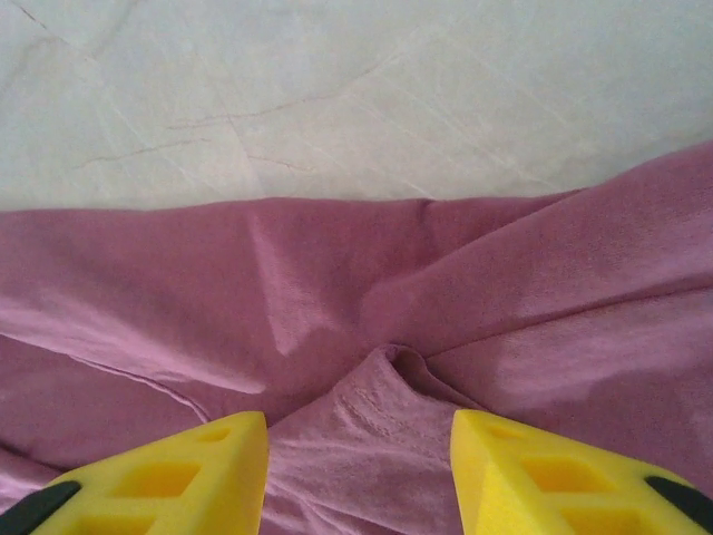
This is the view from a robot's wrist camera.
[request] Estimate the straight-line distance from the gripper tips to the maroon cloth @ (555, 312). Measure in millimeters.
[reply] Right now, the maroon cloth is 67 millimeters from the gripper tips.
